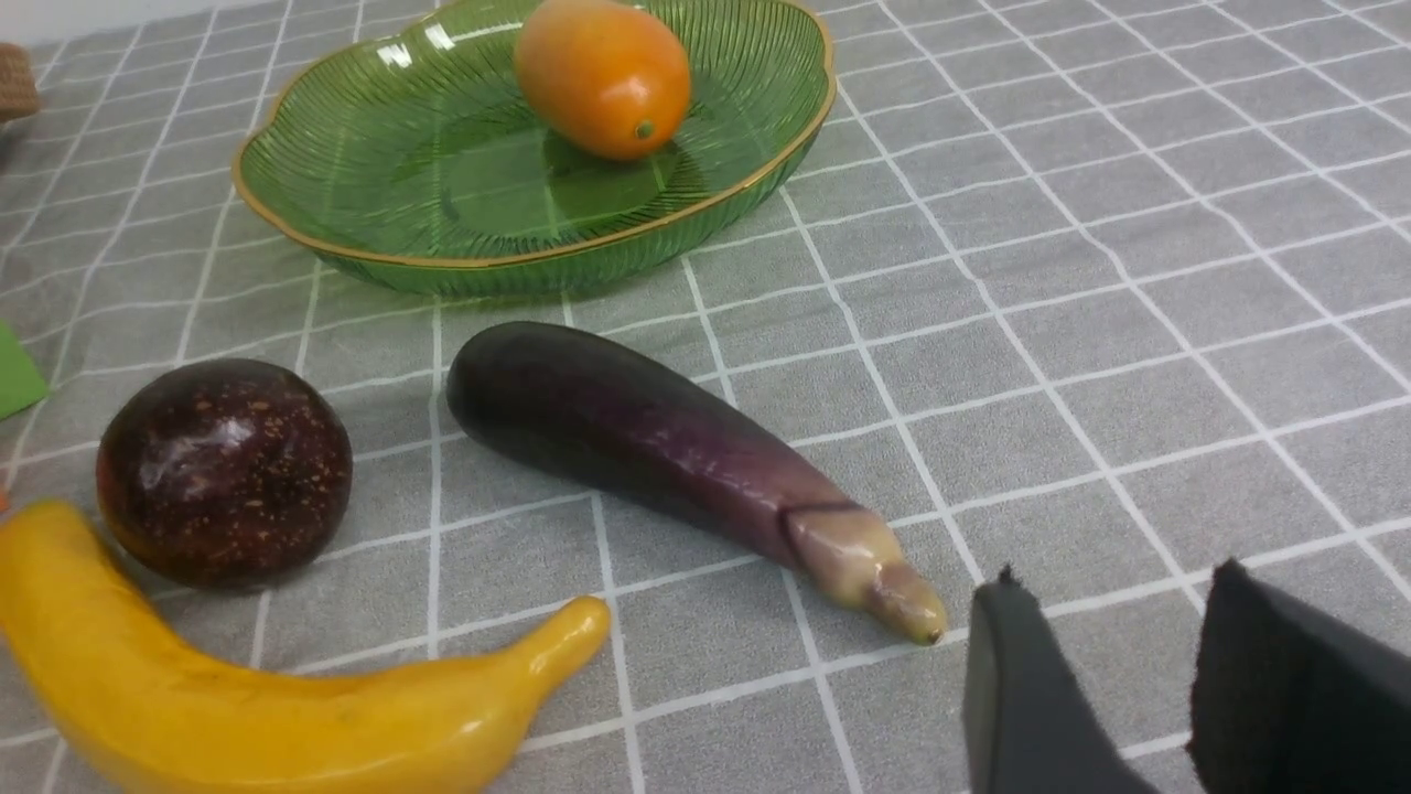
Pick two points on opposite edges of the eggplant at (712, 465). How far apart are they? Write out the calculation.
True span ≈ 3.4 cm
Edge pixels: (686, 523), (738, 410)
Span in the image = √((738 − 686)² + (523 − 410)²) = 124 px
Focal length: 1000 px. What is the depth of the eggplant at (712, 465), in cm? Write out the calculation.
Depth = focal length × true span ÷ span in the image = 1000 × 3.4 ÷ 124 = 27.4 cm
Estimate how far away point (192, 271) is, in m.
0.421
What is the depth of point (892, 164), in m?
0.416
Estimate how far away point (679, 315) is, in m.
0.359
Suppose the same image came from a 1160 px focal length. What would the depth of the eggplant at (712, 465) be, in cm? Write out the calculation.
Depth = focal length × true span ÷ span in the image = 1160 × 3.4 ÷ 124 = 31.8 cm
